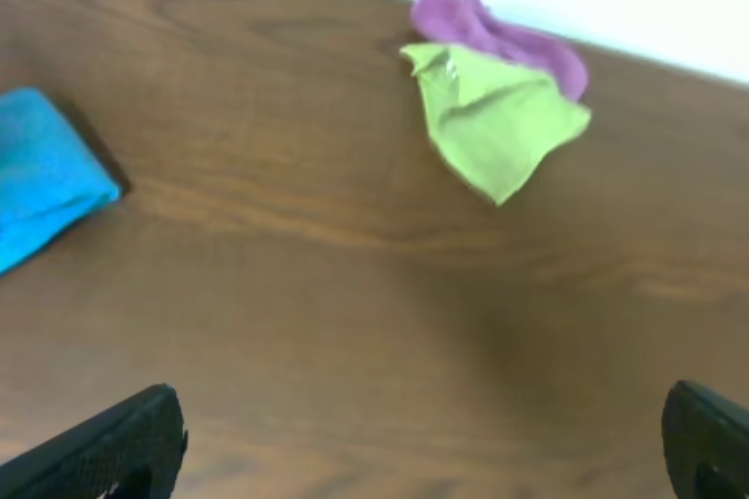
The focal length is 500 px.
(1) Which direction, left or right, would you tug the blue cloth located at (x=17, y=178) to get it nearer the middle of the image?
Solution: right
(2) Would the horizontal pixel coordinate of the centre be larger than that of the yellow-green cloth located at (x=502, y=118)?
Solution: no
